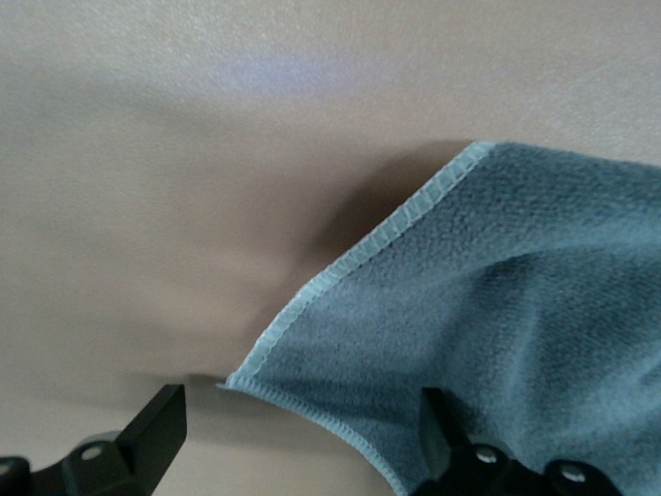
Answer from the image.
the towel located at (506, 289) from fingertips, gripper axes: right by 0.067 meters / up by 0.050 meters / back by 0.028 meters
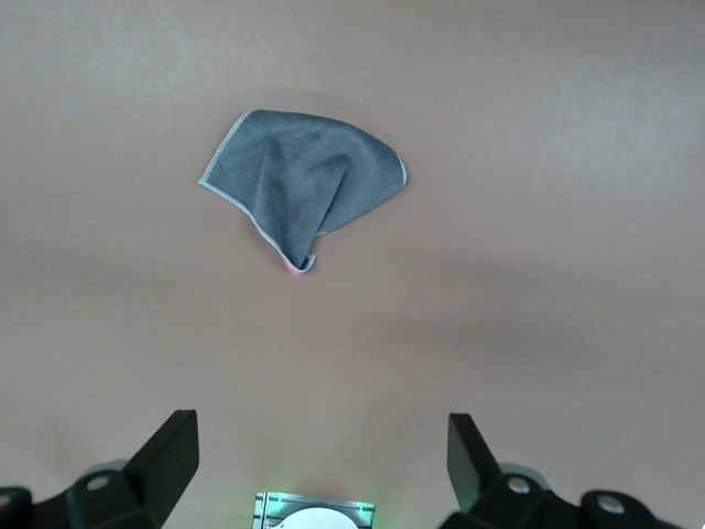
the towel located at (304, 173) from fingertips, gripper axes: left by 0.049 meters / up by 0.132 meters / forward by 0.391 meters
